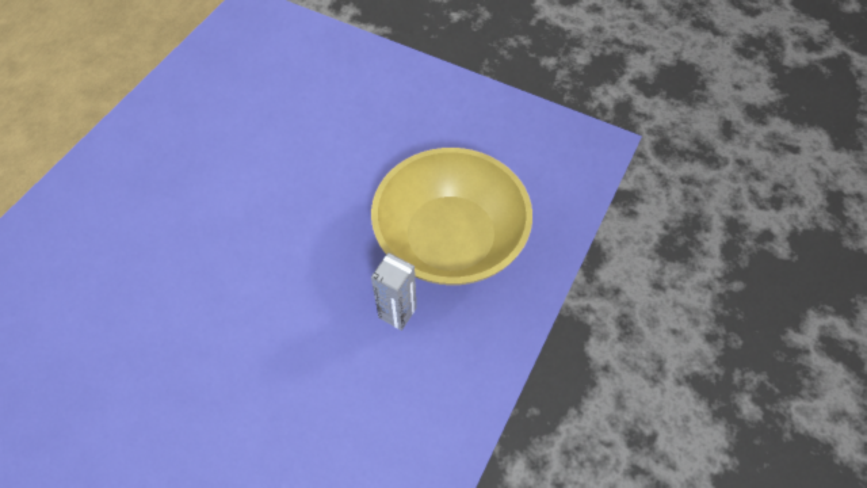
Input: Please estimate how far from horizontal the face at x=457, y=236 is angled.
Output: 0 degrees.
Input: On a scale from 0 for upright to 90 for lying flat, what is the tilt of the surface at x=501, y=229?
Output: 46 degrees.
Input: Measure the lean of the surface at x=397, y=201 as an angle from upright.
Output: 38 degrees.
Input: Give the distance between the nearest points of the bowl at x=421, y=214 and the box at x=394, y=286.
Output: 0.5 cm.
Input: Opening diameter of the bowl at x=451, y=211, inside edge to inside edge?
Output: 9.2 cm.
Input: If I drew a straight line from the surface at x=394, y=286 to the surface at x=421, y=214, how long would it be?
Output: 9.3 cm.
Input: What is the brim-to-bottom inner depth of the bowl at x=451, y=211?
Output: 2.5 cm.
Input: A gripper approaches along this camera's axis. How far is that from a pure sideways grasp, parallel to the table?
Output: 60 degrees.
